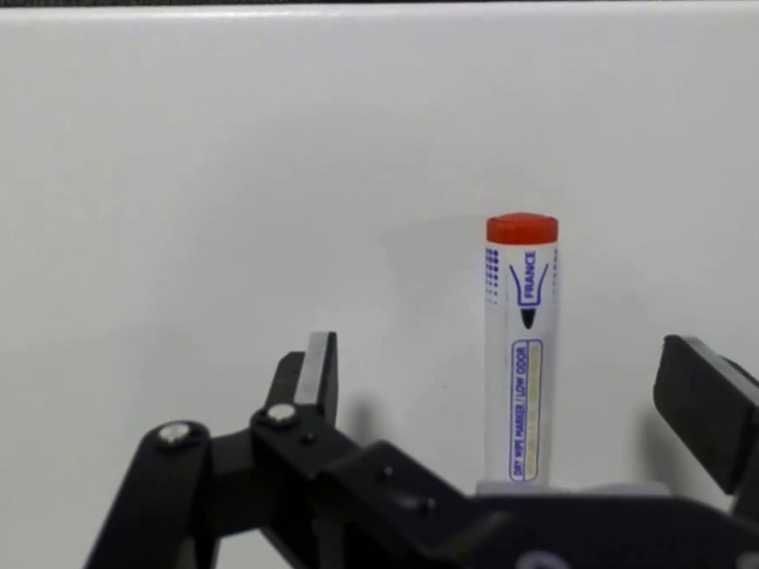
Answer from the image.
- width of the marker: 0.8 inches.
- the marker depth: 6.6 inches.
